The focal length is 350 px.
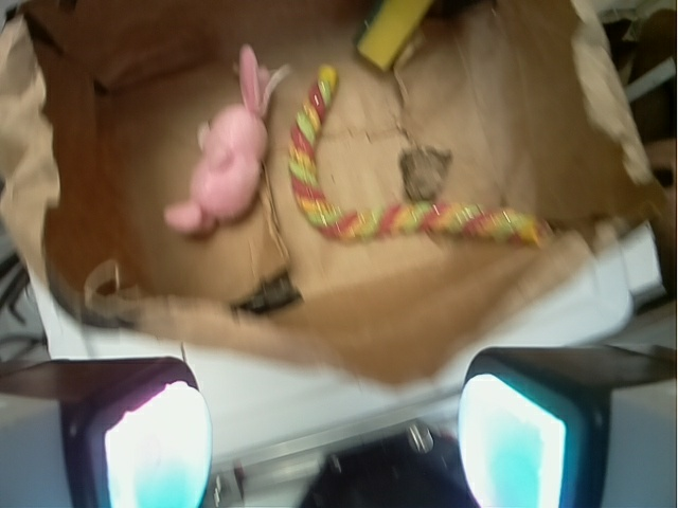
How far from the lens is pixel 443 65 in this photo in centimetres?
23.0

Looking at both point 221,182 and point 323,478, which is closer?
point 221,182

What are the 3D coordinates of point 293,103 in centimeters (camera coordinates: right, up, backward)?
(-1.9, 10.4, -23.0)

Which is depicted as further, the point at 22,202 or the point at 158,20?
the point at 158,20

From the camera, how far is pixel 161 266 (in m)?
0.222

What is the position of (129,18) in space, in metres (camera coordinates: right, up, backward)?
(-0.103, 0.128, -0.174)

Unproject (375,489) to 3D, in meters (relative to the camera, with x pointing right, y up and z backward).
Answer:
(0.035, -0.150, -0.220)

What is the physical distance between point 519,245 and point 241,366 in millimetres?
188

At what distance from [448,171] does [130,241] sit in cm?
21.3

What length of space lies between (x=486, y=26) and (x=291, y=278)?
0.207 meters

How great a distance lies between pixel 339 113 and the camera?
234mm

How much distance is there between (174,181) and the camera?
0.732 feet

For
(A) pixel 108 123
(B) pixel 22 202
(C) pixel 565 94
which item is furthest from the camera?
(A) pixel 108 123

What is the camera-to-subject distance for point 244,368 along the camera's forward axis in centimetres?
23.6

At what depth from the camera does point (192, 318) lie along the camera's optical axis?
0.354 feet

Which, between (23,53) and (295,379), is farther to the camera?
(295,379)

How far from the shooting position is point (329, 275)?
231mm

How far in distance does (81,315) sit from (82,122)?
12.0cm

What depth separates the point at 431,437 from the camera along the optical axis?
22.9 centimetres

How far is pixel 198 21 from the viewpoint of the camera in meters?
0.198

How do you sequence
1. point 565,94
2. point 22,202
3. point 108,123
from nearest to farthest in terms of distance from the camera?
point 22,202 < point 565,94 < point 108,123

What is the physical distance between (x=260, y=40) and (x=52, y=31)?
0.387 ft

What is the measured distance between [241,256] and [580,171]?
19.7 cm
